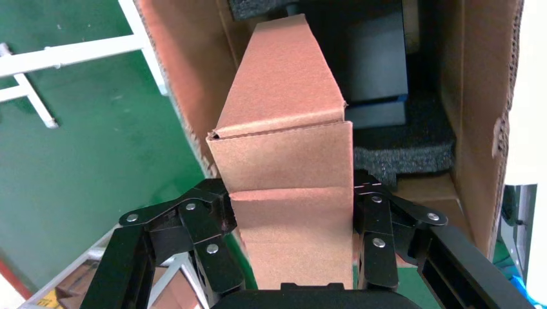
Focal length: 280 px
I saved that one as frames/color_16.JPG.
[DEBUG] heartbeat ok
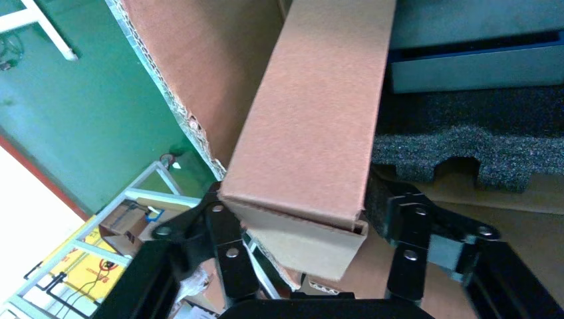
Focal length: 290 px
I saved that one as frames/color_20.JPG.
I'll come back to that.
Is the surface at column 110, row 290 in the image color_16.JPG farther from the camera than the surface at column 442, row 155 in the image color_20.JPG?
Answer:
no
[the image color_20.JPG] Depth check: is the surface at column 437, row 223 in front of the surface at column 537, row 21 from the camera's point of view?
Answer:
yes
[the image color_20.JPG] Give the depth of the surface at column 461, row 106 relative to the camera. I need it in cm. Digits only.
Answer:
28.2
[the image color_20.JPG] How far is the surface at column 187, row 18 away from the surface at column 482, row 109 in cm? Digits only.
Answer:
26.7
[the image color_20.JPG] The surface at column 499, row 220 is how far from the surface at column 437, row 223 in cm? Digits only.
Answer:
22.6
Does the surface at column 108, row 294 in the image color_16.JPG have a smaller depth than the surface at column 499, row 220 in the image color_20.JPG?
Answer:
yes
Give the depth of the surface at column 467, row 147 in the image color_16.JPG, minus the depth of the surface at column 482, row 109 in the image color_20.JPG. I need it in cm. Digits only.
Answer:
6.3
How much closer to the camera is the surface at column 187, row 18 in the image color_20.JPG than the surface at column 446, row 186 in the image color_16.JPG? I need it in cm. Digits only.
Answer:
25.6
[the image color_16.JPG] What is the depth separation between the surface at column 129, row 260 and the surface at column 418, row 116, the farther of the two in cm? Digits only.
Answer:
35.6
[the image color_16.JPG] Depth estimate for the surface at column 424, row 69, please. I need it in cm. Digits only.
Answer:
50.7
